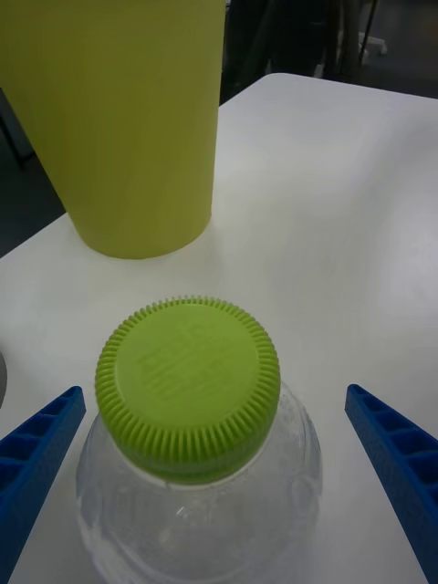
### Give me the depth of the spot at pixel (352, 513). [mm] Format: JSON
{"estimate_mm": 223}

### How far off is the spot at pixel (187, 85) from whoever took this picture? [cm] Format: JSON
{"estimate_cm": 26.6}

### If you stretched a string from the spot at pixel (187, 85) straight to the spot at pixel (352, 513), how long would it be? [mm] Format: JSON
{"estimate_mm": 315}

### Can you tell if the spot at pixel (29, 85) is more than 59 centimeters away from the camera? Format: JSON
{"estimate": false}

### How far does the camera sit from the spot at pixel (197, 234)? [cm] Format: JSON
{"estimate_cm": 39.7}

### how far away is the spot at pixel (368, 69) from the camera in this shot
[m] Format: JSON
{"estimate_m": 3.175}

